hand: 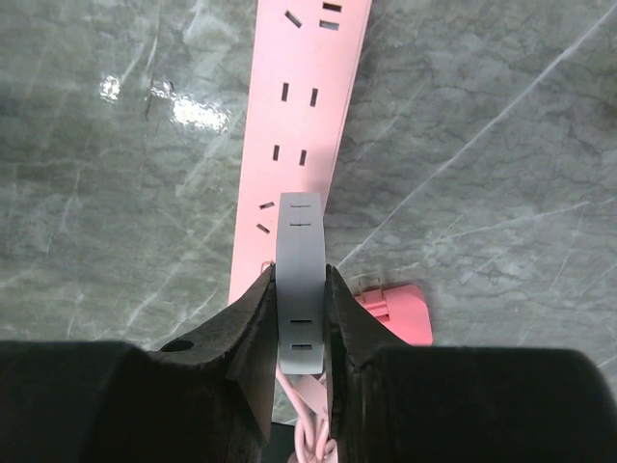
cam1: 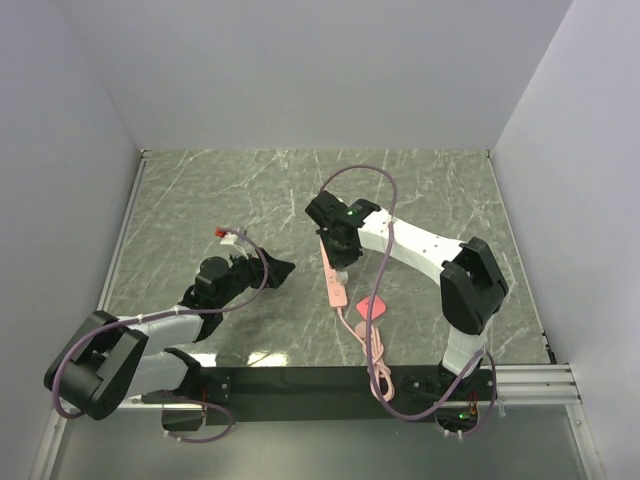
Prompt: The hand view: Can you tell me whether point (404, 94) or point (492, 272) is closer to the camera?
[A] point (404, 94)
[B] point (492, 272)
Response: A

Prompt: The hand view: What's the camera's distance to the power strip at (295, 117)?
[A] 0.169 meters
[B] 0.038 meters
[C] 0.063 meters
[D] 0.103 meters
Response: A

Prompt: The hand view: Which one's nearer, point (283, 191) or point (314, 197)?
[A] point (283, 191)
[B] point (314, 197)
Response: B

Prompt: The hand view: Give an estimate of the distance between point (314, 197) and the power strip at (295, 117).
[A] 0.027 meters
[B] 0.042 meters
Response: B

